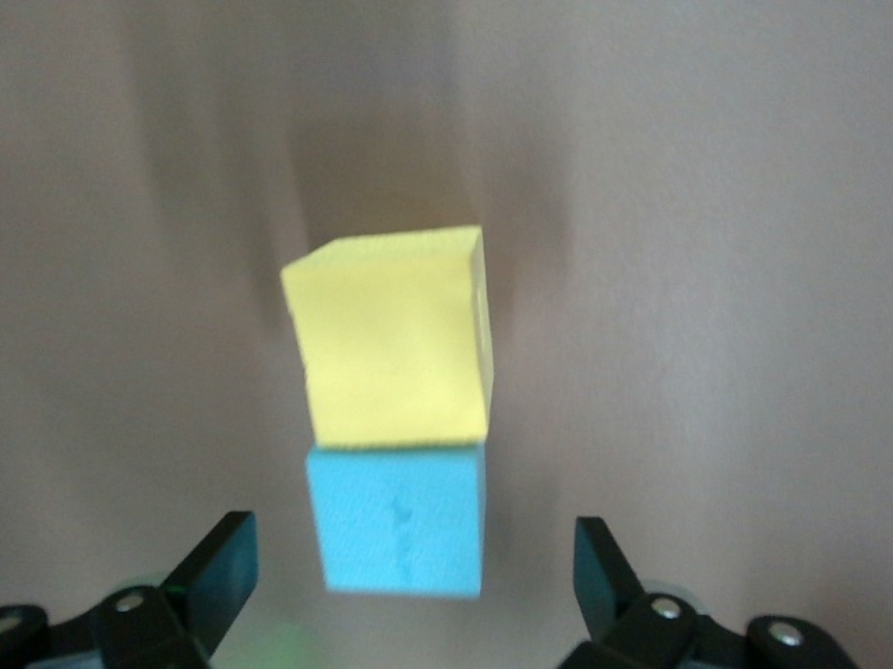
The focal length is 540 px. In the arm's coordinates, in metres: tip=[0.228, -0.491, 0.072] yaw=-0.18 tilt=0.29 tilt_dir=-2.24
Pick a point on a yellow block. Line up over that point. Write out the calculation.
Yellow block: pixel (395, 336)
Spot straight below the gripper: (427, 506)
Error right in the image: about -0.007 m
Error up in the image: about 0.060 m
Image right, in the arm's axes = (cos(yaw), sin(yaw)) = (cos(-0.18), sin(-0.18)) = (0.984, -0.179)
Image up, in the arm's axes = (-sin(yaw), cos(yaw)) = (0.179, 0.984)
Move = error right * image right + error up * image up = -0.007 * (0.984, -0.179) + 0.060 * (0.179, 0.984) = (0.004, 0.060) m
Target = tip + move = (0.228, -0.491) + (0.004, 0.060) = (0.232, -0.431) m
Length of the move = sqrt(0.004^2 + 0.060^2) = 0.060 m
Already lined up (within 0.02 m)? 0.060 >= 0.02, so no
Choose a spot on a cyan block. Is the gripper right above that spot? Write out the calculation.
Cyan block: pixel (398, 517)
Spot straight below the gripper: (427, 506)
Error right in the image: about -0.010 m
Error up in the image: about -0.006 m
Image right, in the arm's axes = (cos(yaw), sin(yaw)) = (cos(-0.18), sin(-0.18)) = (0.984, -0.179)
Image up, in the arm's axes = (-sin(yaw), cos(yaw)) = (0.179, 0.984)
Move = error right * image right + error up * image up = -0.010 * (0.984, -0.179) + (-0.006) * (0.179, 0.984) = (-0.011, -0.004) m
Target = tip + move = (0.228, -0.491) + (-0.011, -0.004) = (0.217, -0.495) m
Length of the move = sqrt((-0.011)^2 + (-0.004)^2) = 0.012 m
Lined up (within 0.02 m)? 0.012 < 0.02, so yes
